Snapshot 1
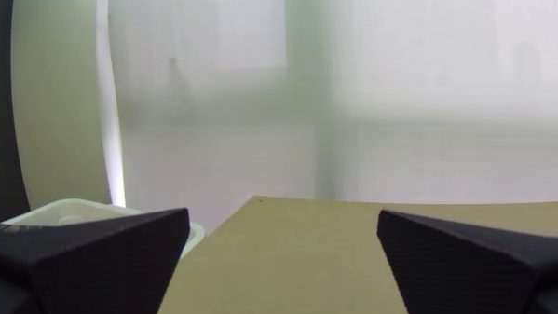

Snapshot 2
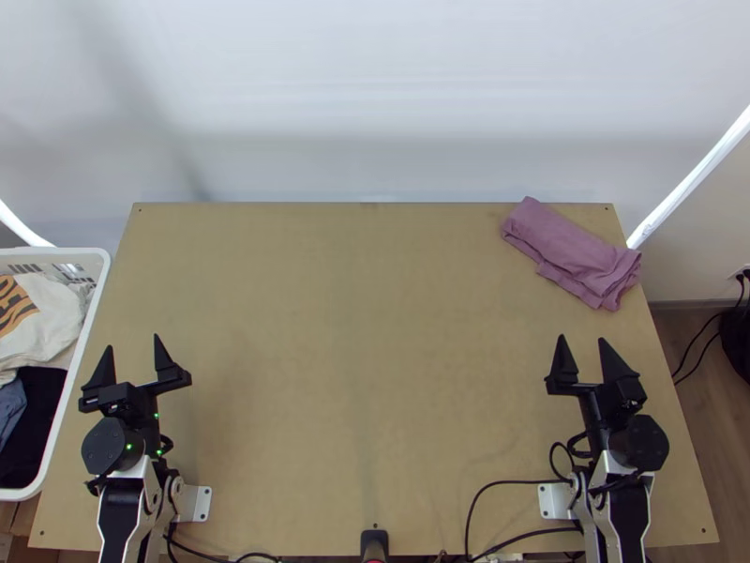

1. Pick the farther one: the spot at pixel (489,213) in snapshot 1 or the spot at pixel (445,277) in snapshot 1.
The spot at pixel (489,213) in snapshot 1.
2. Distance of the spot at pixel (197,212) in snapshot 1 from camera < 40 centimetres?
No.
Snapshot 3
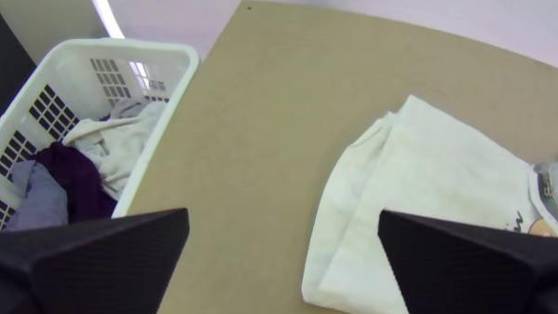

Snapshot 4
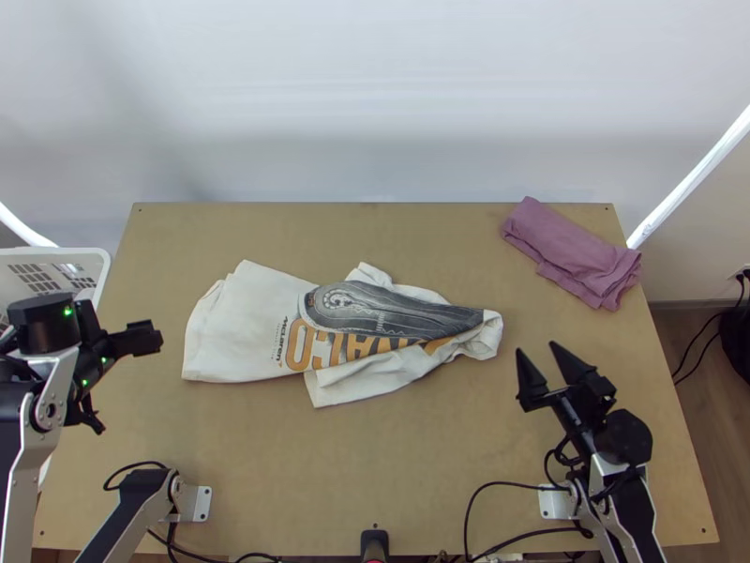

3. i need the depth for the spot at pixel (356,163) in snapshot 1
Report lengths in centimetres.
61.0 centimetres.
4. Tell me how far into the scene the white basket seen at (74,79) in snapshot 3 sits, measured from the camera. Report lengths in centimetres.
61.8 centimetres.
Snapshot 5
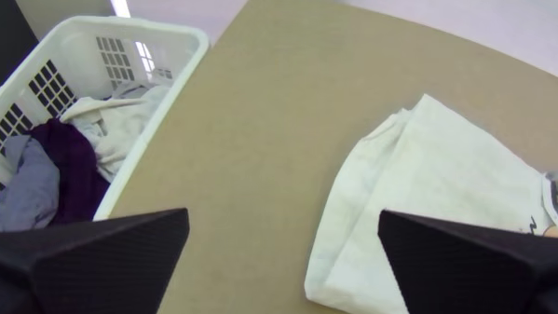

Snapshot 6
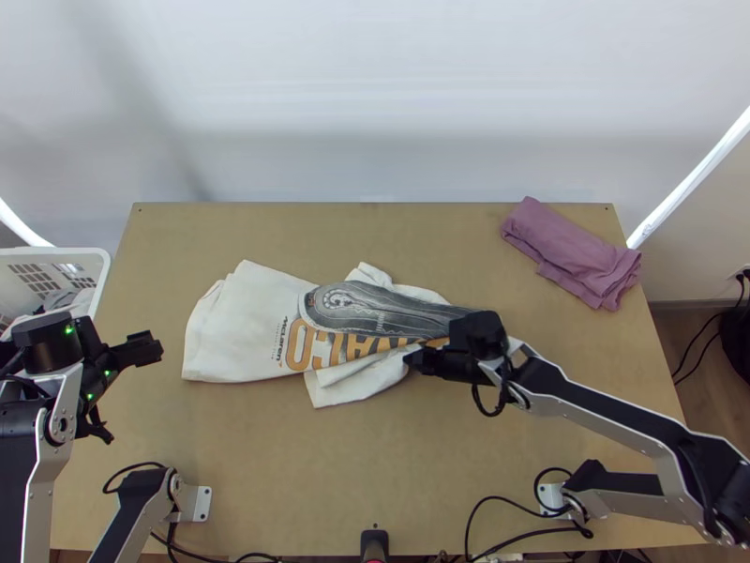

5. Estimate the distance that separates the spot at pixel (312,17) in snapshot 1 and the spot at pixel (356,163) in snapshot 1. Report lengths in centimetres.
29.3 centimetres.
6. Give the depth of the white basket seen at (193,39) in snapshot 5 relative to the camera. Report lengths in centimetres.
49.4 centimetres.
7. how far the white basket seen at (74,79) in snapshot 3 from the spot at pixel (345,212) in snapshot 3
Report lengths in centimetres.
65.2 centimetres.
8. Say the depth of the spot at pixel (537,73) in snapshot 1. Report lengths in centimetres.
46.5 centimetres.
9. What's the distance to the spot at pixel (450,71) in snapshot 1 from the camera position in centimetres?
52.1 centimetres.
